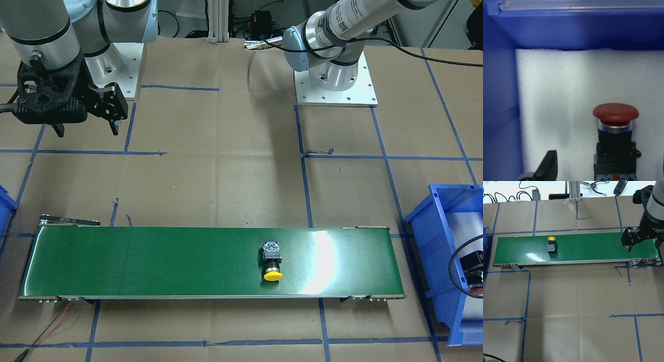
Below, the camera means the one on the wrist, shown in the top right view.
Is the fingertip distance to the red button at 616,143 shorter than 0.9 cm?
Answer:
no
